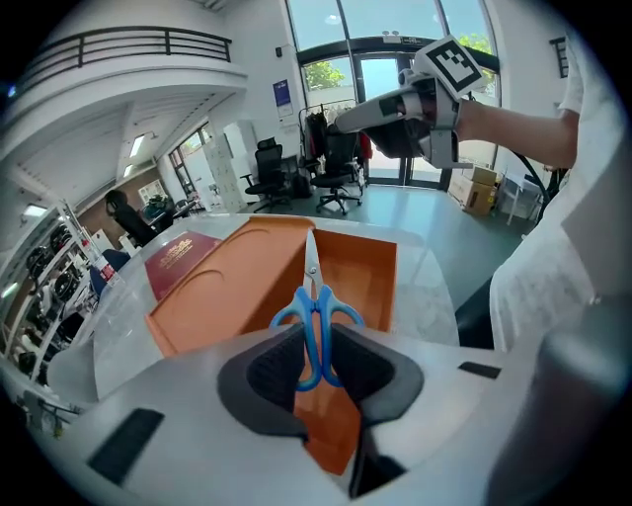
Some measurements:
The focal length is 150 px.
What's the depth of pixel column 275, row 208 in this frame? Tell me briefly. -> Looks like 8.2 ft.
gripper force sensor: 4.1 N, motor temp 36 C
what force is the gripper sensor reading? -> The gripper force sensor reads 4.1 N.
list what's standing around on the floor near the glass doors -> There are black office chairs, a clothes rack and some cardboard boxes.
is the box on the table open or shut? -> Open
Judging by depth only, is the orange container at column 367, row 264 nearer to the viewer than pixel column 338, row 211? -> yep
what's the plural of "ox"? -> Oxen
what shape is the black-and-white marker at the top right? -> Square
